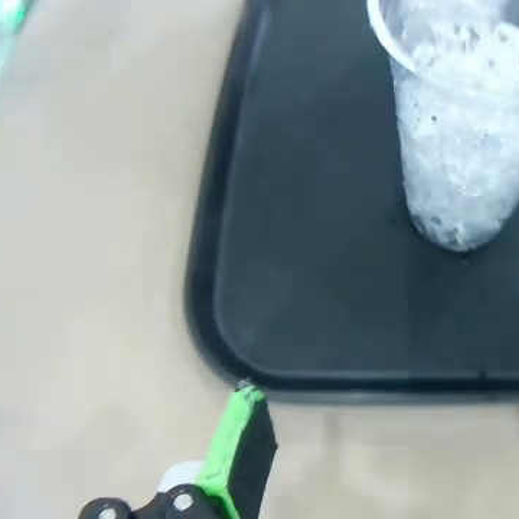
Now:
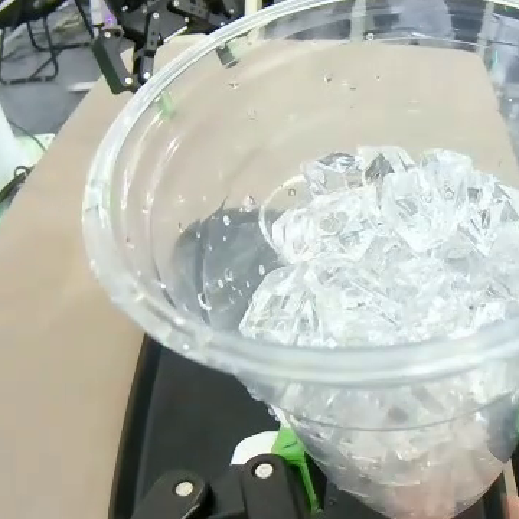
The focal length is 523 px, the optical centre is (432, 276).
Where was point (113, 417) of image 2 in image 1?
[186, 175]
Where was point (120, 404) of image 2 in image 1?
[195, 158]
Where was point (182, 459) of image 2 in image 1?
[278, 212]
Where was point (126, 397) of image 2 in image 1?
[202, 149]
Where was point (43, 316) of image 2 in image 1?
[94, 80]
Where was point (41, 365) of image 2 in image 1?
[93, 133]
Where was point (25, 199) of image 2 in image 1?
out of view
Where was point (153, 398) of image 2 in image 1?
[237, 146]
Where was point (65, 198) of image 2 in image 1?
out of view
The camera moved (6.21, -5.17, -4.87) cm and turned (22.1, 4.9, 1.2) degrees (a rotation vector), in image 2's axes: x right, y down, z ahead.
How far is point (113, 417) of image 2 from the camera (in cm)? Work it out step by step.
Same point in image 1: (186, 175)
Lens distortion: too large to triangulate
Depth ≈ 33.0 cm
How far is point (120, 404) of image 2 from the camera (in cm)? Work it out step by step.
Same point in image 1: (195, 158)
Lens distortion: too large to triangulate
Depth ≈ 33.9 cm
